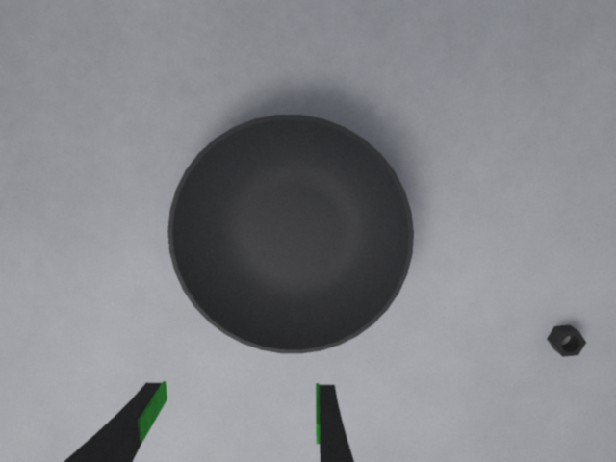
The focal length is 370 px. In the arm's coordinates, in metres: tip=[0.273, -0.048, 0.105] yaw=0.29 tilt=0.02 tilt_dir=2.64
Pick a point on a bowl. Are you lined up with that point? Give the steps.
Bowl: at (291, 234)
Where the gripper would land: (283, 260)
Offset right in the image ≈ 0.007 m
Offset up in the image ≈ 0.019 m
Image right, in the arm's axes = (cos(yaw), sin(yaw)) = (cos(0.29), sin(0.29)) = (0.958, 0.286)
Image up, in the arm's axes = (-sin(yaw), cos(yaw)) = (-0.286, 0.958)
Move = offset right · image right + offset up · image up = 0.007 · (0.958, 0.286) + 0.019 · (-0.286, 0.958) = (0.001, 0.020) m
New position = tip + move = (0.273, -0.048) + (0.001, 0.020) = (0.274, -0.028) m
Length of the move = √(0.001² + 0.020²) = 0.02002 m
Lined up (within 0.02 m)? 0.02002 ≥ 0.02, so no
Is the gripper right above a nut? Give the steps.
Nut: at (569, 346)
Where the gripper would land: (283, 260)
Offset right in the image ≈ 0.211 m
Offset up in the image ≈ -0.064 m
Image right, in the arm's axes = (cos(yaw), sin(yaw)) = (cos(0.29), sin(0.29)) = (0.958, 0.286)
Image up, in the arm's axes = (-sin(yaw), cos(yaw)) = (-0.286, 0.958)
Move = offset right · image right + offset up · image up = 0.211 · (0.958, 0.286) + (-0.064) · (-0.286, 0.958) = (0.220, -0.001) m
New position = tip + move = (0.273, -0.048) + (0.220, -0.001) = (0.493, -0.049) m
Length of the move = √(0.220² + (-0.001)²) = 0.220 m
Lined up (within 0.02 m)? 0.220 ≥ 0.02, so no
